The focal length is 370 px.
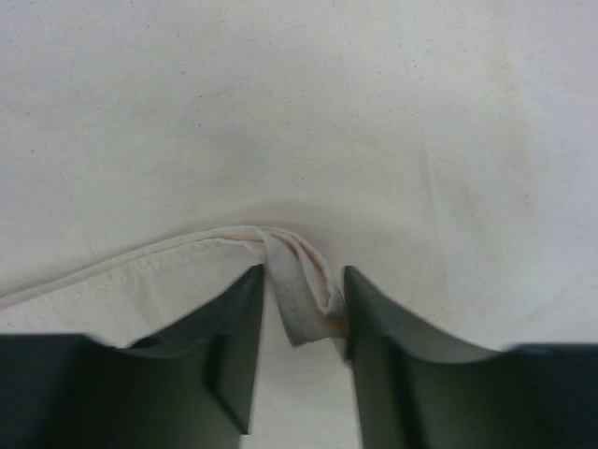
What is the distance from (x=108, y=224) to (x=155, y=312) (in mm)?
44

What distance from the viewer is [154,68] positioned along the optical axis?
14.1 cm

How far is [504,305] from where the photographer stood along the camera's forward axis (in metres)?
0.177

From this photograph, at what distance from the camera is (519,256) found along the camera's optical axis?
17.0cm

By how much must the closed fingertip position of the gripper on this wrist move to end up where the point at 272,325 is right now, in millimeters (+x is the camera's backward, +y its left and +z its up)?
(-21, 14, -26)

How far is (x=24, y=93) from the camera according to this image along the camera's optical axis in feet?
0.466

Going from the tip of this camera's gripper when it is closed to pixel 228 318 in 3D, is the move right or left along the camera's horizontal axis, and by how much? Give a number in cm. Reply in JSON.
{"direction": "left", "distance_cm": 1.8}

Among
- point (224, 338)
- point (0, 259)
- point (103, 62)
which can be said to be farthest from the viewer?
point (0, 259)

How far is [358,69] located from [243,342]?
111mm

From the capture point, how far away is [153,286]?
0.535ft

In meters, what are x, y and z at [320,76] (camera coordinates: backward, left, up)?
(-0.145, -0.005, 0.061)

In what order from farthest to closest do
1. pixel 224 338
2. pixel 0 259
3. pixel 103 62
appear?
1. pixel 0 259
2. pixel 103 62
3. pixel 224 338

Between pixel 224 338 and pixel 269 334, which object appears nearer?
pixel 224 338

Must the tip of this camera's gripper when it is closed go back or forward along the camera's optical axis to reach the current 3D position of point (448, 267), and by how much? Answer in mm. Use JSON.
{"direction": "forward", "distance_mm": 21}

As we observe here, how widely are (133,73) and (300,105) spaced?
0.066 meters

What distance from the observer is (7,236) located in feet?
0.518

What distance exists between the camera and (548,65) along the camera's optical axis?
0.481ft

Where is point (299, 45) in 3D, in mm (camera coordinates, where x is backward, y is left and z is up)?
(-141, 3, 71)

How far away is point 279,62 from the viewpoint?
0.143 metres

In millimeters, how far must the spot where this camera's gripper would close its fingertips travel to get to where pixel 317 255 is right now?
13

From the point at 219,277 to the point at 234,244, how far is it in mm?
18

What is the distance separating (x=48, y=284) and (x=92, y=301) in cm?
2.0

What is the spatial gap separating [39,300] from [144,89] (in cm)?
10.4

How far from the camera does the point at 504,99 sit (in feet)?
0.491

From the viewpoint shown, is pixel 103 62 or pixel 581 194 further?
pixel 581 194

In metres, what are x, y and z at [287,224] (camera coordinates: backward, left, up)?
(-0.161, 0.008, 0.002)

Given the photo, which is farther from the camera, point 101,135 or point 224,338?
point 101,135
